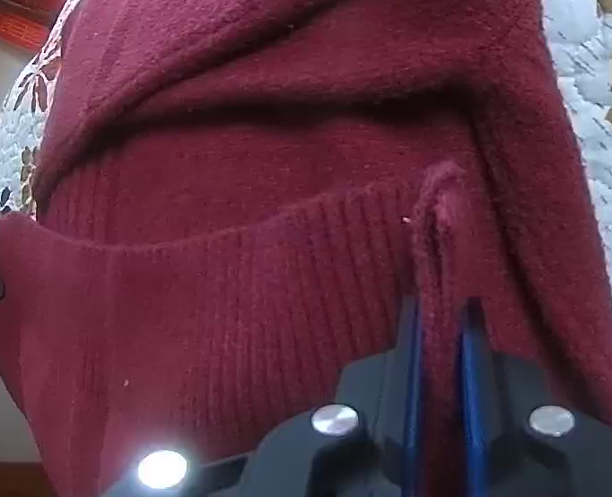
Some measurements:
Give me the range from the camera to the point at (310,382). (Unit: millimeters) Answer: around 146 millimeters
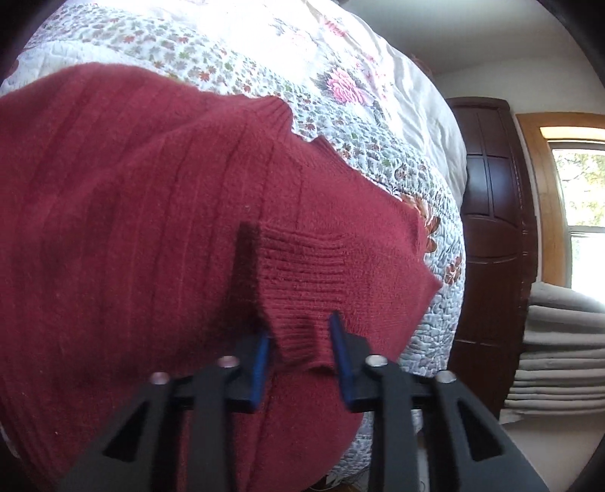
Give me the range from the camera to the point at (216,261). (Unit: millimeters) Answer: around 108 millimeters
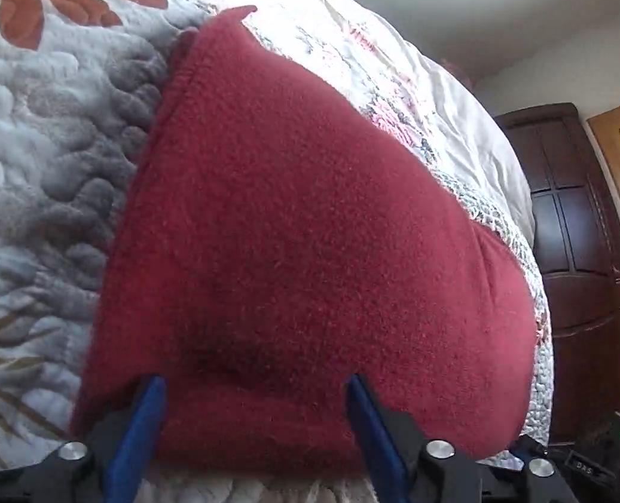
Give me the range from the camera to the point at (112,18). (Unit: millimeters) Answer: around 149 millimeters
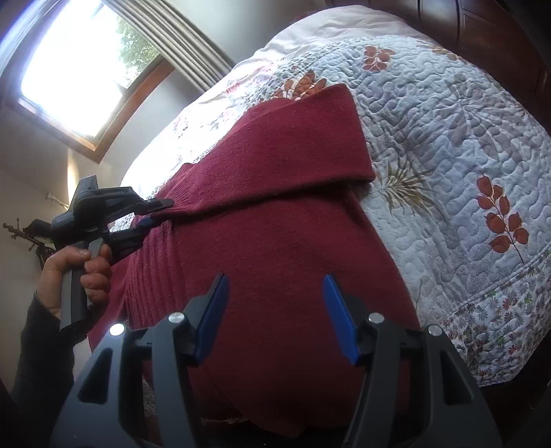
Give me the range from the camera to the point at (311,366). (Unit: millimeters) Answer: around 167 millimeters
